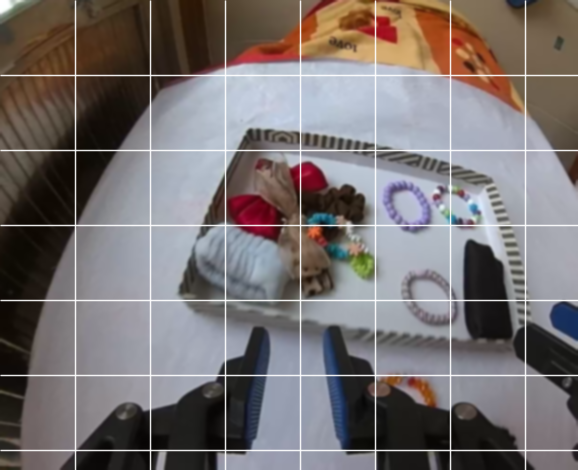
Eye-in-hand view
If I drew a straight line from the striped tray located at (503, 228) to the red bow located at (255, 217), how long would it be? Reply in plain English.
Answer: roughly 28.9 cm
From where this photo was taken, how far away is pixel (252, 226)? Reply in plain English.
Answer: Looks like 27.4 cm.
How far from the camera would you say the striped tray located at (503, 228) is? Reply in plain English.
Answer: It's 27.6 cm away.
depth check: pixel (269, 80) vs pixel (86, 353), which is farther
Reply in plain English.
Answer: Pixel (269, 80), by depth.
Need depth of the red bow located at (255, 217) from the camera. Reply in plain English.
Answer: Somewhere near 27.9 cm.
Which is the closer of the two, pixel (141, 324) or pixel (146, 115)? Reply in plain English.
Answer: I'd say pixel (141, 324).
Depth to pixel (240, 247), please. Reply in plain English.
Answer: Close to 23.6 cm.
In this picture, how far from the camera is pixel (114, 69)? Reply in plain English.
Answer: Pixel (114, 69) sits about 42.1 cm away.
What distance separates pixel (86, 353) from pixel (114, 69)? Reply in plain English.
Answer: They're about 51.3 cm apart.
